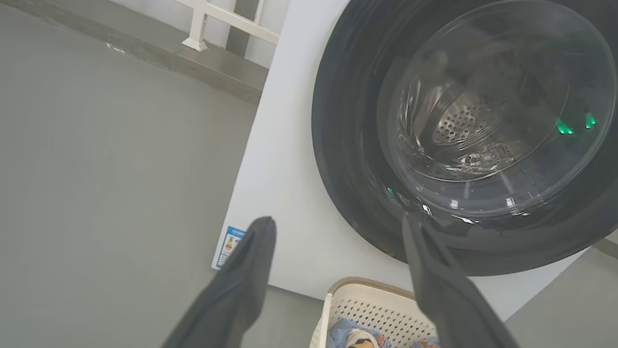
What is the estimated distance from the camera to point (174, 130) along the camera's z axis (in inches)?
38.46

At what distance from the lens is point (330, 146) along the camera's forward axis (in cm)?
43.2

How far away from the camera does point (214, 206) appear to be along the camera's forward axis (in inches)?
30.80

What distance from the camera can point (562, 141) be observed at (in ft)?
1.44

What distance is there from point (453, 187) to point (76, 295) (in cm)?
61.4

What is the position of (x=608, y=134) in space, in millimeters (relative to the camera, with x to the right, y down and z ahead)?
(401, -54, 391)

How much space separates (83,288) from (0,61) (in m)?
0.77

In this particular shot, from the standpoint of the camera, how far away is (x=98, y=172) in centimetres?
74.8

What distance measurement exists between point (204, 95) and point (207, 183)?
503 millimetres

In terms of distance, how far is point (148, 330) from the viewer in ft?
1.71

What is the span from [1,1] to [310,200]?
1.42 meters

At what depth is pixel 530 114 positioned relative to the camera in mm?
440

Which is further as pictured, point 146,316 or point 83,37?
point 83,37

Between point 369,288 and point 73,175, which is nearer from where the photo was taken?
point 369,288

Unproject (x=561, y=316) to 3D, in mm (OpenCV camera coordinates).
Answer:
(779, 443, 899)

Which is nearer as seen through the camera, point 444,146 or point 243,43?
point 444,146

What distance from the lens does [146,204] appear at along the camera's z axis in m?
0.72
